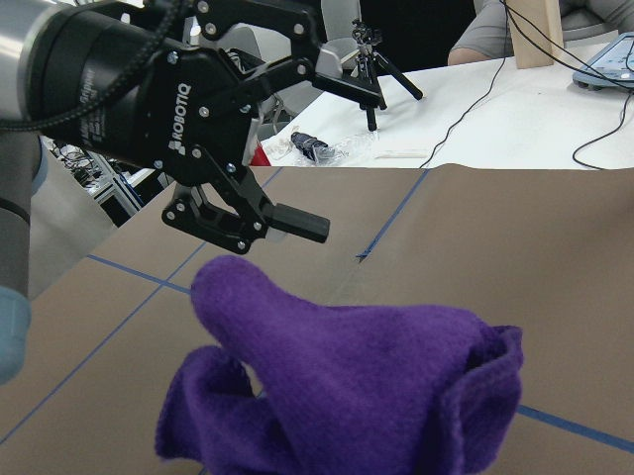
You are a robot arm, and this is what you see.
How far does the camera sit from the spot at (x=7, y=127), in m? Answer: roughly 0.253 meters
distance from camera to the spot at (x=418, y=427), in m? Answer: roughly 0.124 meters
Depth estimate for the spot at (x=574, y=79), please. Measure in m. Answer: roughly 1.056 meters
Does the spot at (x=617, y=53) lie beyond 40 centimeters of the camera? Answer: yes
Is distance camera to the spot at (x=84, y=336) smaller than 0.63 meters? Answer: no
